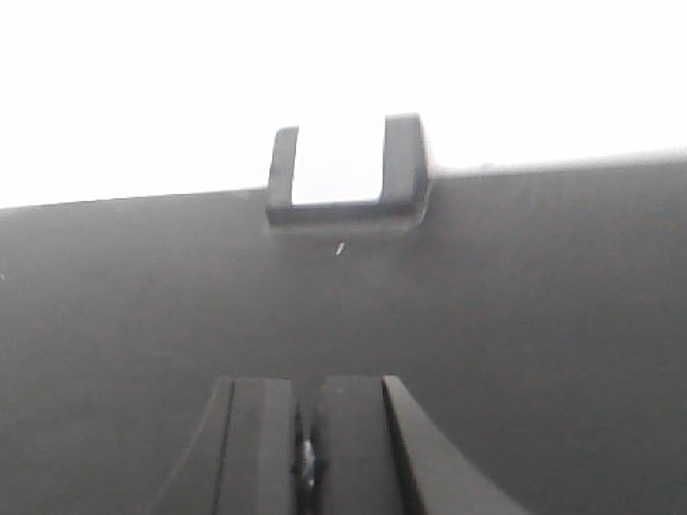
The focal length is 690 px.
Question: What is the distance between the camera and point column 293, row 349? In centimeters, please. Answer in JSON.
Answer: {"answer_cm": 51.2}

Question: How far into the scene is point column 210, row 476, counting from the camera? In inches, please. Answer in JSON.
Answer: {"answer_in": 3.6}

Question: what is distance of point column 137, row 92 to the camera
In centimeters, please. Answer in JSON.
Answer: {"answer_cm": 72.4}

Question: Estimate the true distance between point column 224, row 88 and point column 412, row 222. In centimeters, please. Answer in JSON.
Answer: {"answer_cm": 24.3}

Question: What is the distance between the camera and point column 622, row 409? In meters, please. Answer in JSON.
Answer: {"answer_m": 0.415}

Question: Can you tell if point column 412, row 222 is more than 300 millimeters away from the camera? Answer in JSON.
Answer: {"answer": true}

